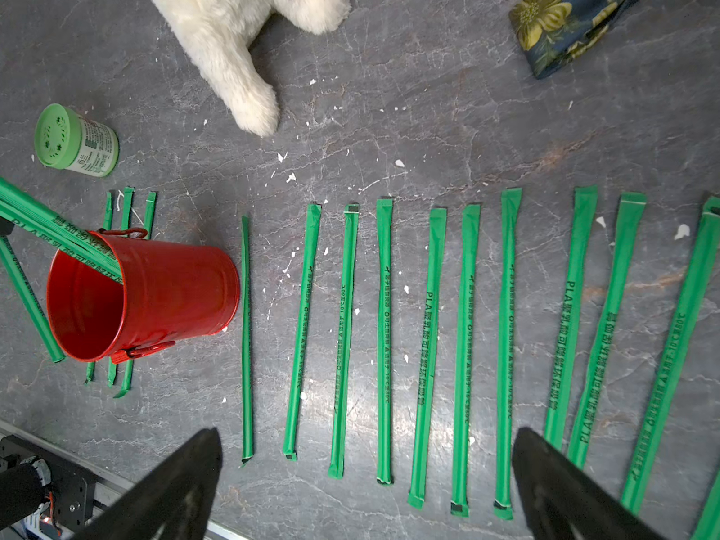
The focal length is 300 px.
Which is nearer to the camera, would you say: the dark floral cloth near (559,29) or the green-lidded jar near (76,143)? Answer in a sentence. Of the dark floral cloth near (559,29) and the green-lidded jar near (76,143), the one in front from the camera's view is the dark floral cloth.
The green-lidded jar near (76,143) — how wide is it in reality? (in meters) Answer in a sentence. Width-wise, the green-lidded jar near (76,143) comes in at 0.059 m.
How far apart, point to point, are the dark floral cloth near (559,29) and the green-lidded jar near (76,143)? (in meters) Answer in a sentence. From the dark floral cloth near (559,29) to the green-lidded jar near (76,143) it is 0.488 m.
